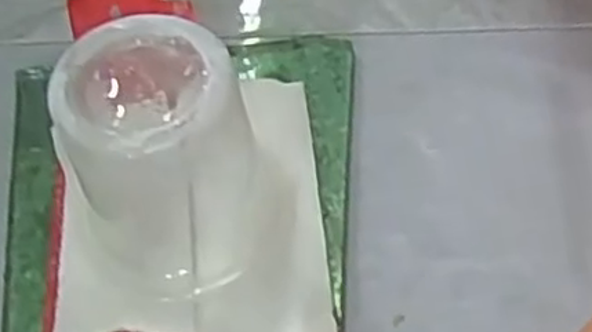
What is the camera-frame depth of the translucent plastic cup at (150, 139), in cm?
14.3
